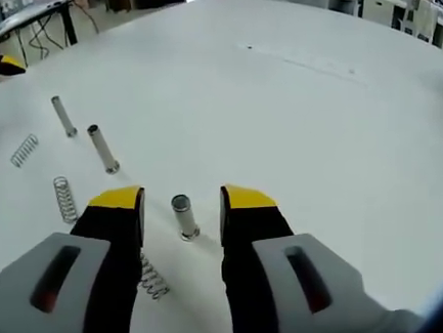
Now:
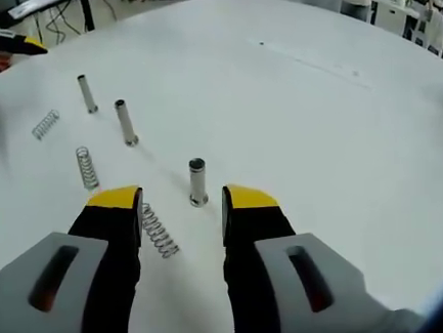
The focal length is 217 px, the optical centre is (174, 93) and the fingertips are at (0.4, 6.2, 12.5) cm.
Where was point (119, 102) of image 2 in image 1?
[92, 128]
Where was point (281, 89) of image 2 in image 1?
[273, 96]
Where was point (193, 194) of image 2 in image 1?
[182, 228]
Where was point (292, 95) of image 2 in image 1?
[285, 102]
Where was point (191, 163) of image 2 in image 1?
[174, 201]
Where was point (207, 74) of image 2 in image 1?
[192, 85]
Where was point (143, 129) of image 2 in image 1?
[124, 153]
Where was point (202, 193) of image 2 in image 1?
[191, 226]
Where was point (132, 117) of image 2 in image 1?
[108, 142]
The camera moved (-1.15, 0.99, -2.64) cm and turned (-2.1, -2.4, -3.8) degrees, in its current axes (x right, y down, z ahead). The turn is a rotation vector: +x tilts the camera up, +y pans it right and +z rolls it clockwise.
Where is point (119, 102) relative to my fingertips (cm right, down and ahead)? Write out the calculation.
In image 1: (92, 128)
Lens distortion: too large to triangulate
Depth by eye ≈ 21.7 cm
Right of the camera ≈ -5.7 cm
Down from the camera ≈ 0.9 cm
Offset = (right, down, depth) − fingertips = (-5.7, 0.9, 21.7) − (0.4, 6.2, 12.5) = (-6.1, -5.3, 9.2) cm
Would closing now pinch that exact spot? no
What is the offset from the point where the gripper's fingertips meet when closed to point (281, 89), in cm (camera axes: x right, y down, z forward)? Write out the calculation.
In image 1: (273, 96)
Lens distortion: too large to triangulate
Depth by eye ≈ 30.0 cm
Right of the camera ≈ 16.2 cm
Down from the camera ≈ -0.6 cm
Offset = (right, down, depth) − fingertips = (16.2, -0.6, 30.0) − (0.4, 6.2, 12.5) = (15.8, -6.8, 17.5) cm
Would closing now pinch that exact spot? no
